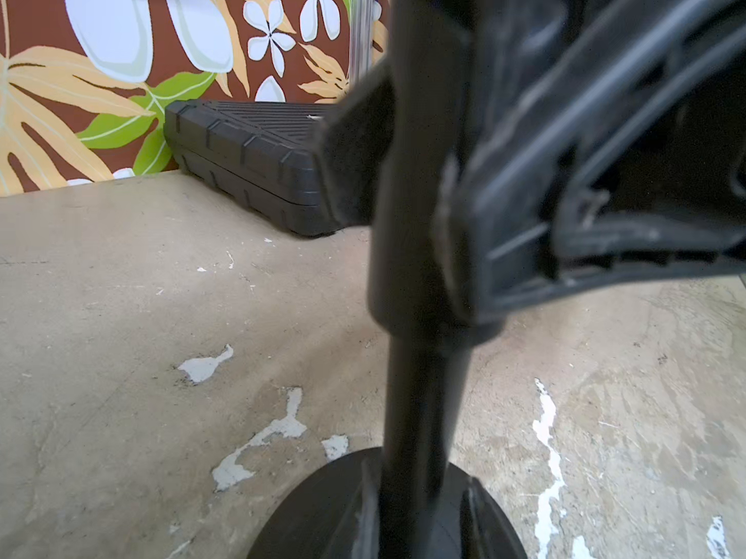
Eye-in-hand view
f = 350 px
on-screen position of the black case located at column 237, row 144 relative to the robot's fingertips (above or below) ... above
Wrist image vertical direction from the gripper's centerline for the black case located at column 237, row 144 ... up
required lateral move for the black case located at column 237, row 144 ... left
